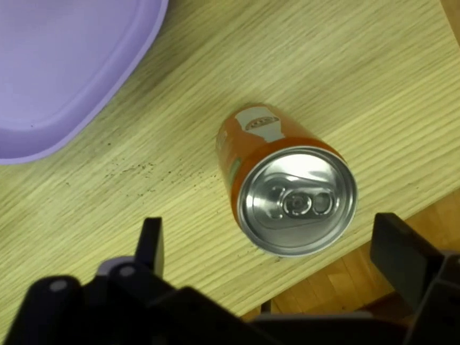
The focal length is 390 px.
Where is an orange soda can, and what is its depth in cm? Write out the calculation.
Location: (289, 179)
Edges: (244, 232), (313, 135)
Span in the image = √((313 − 244)² + (232 − 135)²) = 119 px
Real span ≈ 5.6 cm
Depth = focal length × real span / span in the image = 390 × 5.6 / 119 = 18.4 cm
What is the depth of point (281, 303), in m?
1.17
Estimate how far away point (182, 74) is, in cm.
25.5
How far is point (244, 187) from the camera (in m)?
0.18
